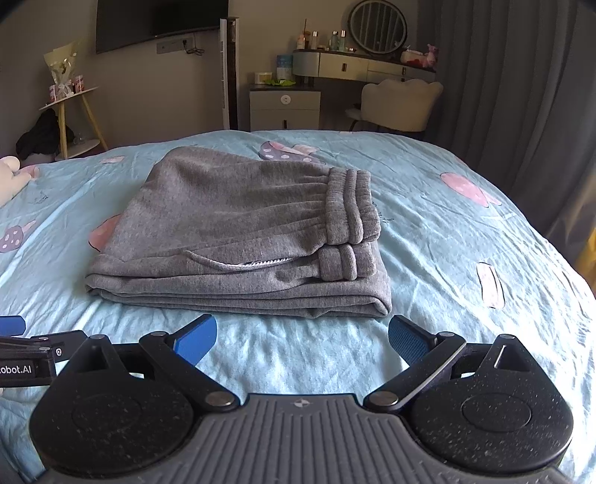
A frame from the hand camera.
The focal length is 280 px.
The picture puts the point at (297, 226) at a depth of 0.25m.
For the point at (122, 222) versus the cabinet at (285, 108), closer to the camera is the point at (122, 222).
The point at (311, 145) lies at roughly 0.58m from the camera.
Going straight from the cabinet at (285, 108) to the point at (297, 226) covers 1.36m.
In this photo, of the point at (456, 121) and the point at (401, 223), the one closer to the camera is the point at (401, 223).
